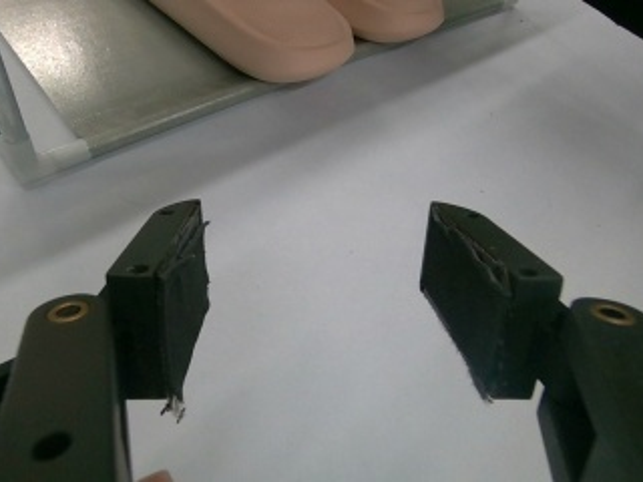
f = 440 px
Q: how much behind the spot at <151, 99> is the spot at <376, 35>
Measure in cm. Leave out the unit.
A: 7.1
Q: how much behind the spot at <326, 440> is the spot at <447, 348>
Measure in cm. Leave out the unit.
A: 4.2
Q: how much behind the spot at <310, 394> is the spot at <153, 189>
Measure in cm. Leave out the unit.
A: 3.0
Q: Can you measure the spot at <153, 189> to the spot at <334, 458>, in cm? Leave out the unit.
A: 15.3
